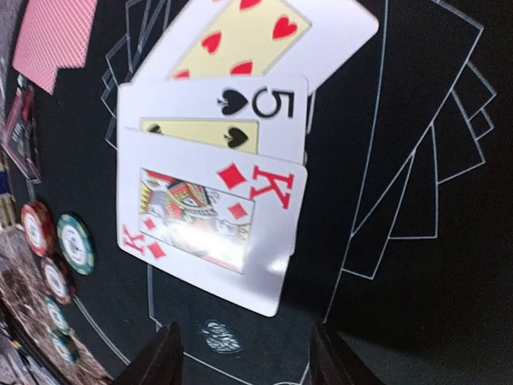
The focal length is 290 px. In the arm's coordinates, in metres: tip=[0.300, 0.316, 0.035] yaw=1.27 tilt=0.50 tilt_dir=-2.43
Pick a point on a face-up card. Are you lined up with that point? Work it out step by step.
Face-up card: at (208, 214)
Spot straight below the gripper: (266, 310)
Error right in the image ≈ -0.025 m
Error up in the image ≈ 0.038 m
Image right, in the arm's axes = (cos(yaw), sin(yaw)) = (cos(1.27), sin(1.27)) = (0.296, 0.955)
Image up, in the arm's axes = (-sin(yaw), cos(yaw)) = (-0.955, 0.296)
Move = error right · image right + error up · image up = -0.025 · (0.296, 0.955) + 0.038 · (-0.955, 0.296) = (-0.044, -0.013) m
Goal = tip + move = (0.300, 0.316) + (-0.044, -0.013) = (0.256, 0.303) m
Distance to move = √((-0.044)² + (-0.013)²) = 0.046 m
Lined up (within 0.02 m)? 0.046 ≥ 0.02, so no
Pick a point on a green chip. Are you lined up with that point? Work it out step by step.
Green chip: at (75, 237)
Spot straight below the gripper: (266, 310)
Error right in the image ≈ -0.125 m
Error up in the image ≈ 0.011 m
Image right, in the arm's axes = (cos(yaw), sin(yaw)) = (cos(1.27), sin(1.27)) = (0.296, 0.955)
Image up, in the arm's axes = (-sin(yaw), cos(yaw)) = (-0.955, 0.296)
Move = error right · image right + error up · image up = -0.125 · (0.296, 0.955) + 0.011 · (-0.955, 0.296) = (-0.048, -0.116) m
Goal = tip + move = (0.300, 0.316) + (-0.048, -0.116) = (0.252, 0.200) m
Distance to move = √((-0.048)² + (-0.116)²) = 0.126 m
Lined up (within 0.02 m)? 0.126 ≥ 0.02, so no
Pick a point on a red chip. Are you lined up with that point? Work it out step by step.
Red chip: at (36, 220)
Spot straight below the gripper: (266, 310)
Error right in the image ≈ -0.169 m
Error up in the image ≈ 0.016 m
Image right, in the arm's axes = (cos(yaw), sin(yaw)) = (cos(1.27), sin(1.27)) = (0.296, 0.955)
Image up, in the arm's axes = (-sin(yaw), cos(yaw)) = (-0.955, 0.296)
Move = error right · image right + error up · image up = -0.169 · (0.296, 0.955) + 0.016 · (-0.955, 0.296) = (-0.065, -0.157) m
Goal = tip + move = (0.300, 0.316) + (-0.065, -0.157) = (0.235, 0.159) m
Distance to move = √((-0.065)² + (-0.157)²) = 0.170 m
Lined up (within 0.02 m)? 0.170 ≥ 0.02, so no
